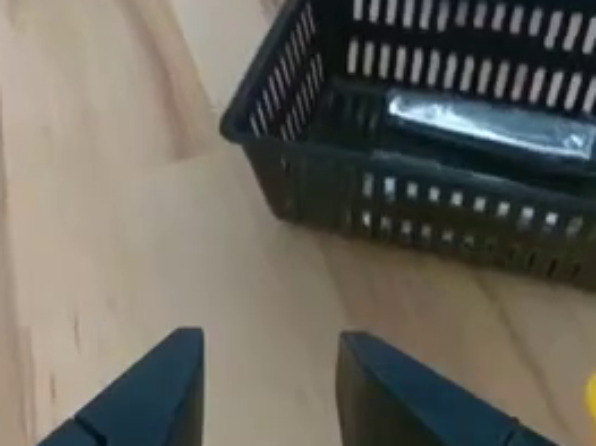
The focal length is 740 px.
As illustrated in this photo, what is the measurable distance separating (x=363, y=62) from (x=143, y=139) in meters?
0.100

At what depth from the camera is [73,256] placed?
0.272 metres

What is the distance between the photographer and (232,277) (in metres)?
0.266

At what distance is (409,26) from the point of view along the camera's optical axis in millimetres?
309

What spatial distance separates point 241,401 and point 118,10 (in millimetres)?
231

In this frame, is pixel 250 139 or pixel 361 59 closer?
pixel 250 139

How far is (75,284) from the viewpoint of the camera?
26.4 centimetres

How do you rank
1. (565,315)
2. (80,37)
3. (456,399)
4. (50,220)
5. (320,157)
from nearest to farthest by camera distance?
(456,399) → (320,157) → (565,315) → (50,220) → (80,37)

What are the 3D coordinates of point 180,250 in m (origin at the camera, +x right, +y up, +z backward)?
(-0.045, -0.010, -0.274)

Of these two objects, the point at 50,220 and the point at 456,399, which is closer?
the point at 456,399

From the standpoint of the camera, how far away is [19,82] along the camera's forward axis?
340 mm

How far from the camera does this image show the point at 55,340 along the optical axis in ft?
0.814

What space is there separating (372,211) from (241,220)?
55 mm

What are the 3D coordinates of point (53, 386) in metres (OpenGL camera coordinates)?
(-0.082, -0.054, -0.237)

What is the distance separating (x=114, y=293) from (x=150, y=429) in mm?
198

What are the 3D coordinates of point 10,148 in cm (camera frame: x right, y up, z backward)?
(-12.6, 3.3, -31.1)

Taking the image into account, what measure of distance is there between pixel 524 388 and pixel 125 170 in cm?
17.2

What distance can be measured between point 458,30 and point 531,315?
11.9cm

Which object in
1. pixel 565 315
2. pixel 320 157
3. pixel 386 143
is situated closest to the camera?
pixel 320 157

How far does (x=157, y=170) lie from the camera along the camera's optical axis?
30.1cm

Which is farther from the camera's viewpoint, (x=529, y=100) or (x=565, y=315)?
(x=529, y=100)

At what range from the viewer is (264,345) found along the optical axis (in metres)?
0.249

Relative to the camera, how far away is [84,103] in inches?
12.97
